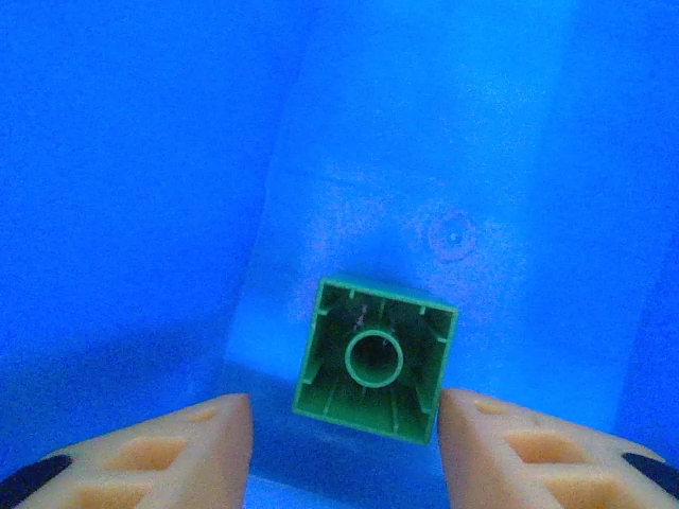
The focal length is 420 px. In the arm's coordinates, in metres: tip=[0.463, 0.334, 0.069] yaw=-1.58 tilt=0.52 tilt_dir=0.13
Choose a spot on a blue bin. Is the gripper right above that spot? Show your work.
Blue bin: pixel (406, 179)
Spot straight below the gripper: (346, 409)
Gap right in the image ≈ 0.018 m
Gap up in the image ≈ 0.062 m
Image right, in the arm's axes = (cos(yaw), sin(yaw)) = (cos(-1.58), sin(-1.58)) = (-0.009, -1.000)
Image up, in the arm's axes = (-sin(yaw), cos(yaw)) = (1.000, -0.009)
Move = gap right · image right + gap up · image up = 0.018 · (-0.009, -1.000) + 0.062 · (1.000, -0.009) = (0.062, -0.019) m
Goal = tip + move = (0.463, 0.334) + (0.062, -0.019) = (0.525, 0.315) m
Distance to move = √(0.062² + (-0.019)²) = 0.065 m
Lined up (within 0.02 m)? 0.065 ≥ 0.02, so no
